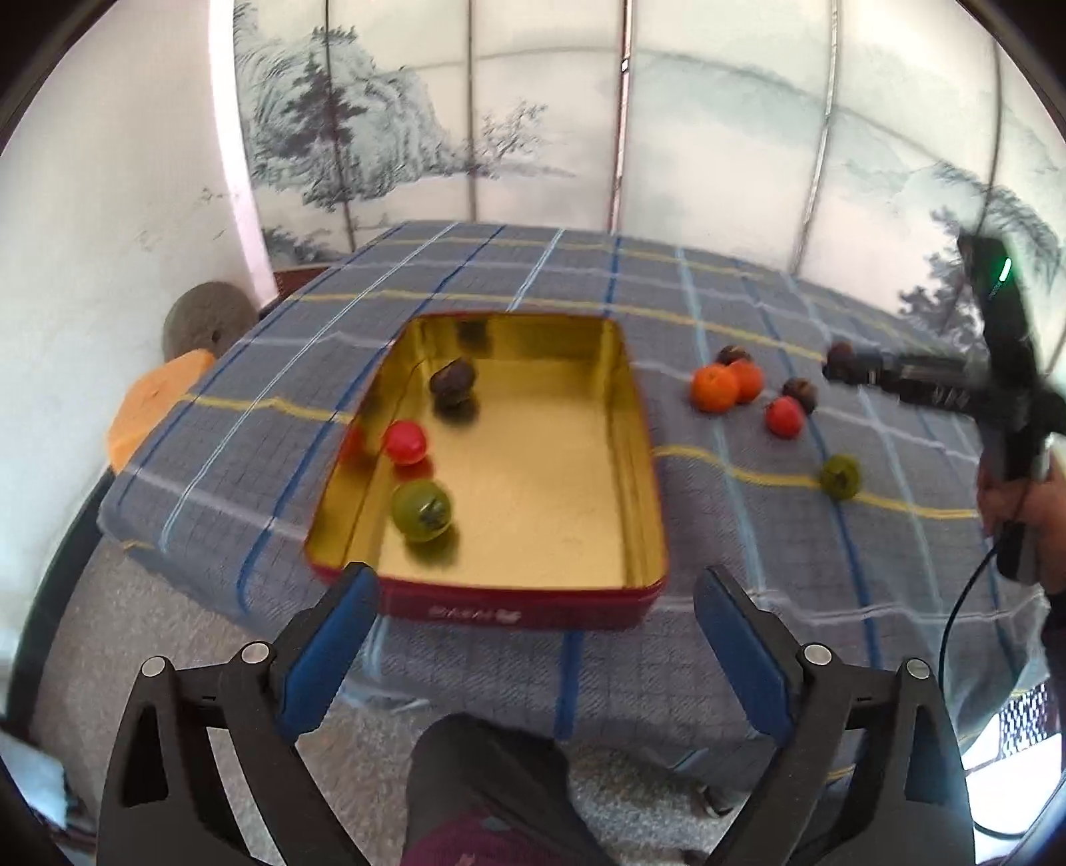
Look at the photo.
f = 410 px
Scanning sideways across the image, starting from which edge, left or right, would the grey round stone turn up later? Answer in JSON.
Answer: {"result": "right"}
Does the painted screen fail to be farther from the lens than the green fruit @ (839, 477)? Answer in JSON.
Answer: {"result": "no"}
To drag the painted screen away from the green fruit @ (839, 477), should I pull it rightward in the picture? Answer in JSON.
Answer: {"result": "no"}
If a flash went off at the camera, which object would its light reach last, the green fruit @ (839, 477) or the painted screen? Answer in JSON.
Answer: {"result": "the painted screen"}
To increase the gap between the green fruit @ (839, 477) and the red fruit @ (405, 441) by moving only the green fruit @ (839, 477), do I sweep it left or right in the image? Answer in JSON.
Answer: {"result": "right"}
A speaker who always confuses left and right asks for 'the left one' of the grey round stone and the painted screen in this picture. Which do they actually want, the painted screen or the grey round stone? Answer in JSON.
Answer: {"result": "the painted screen"}
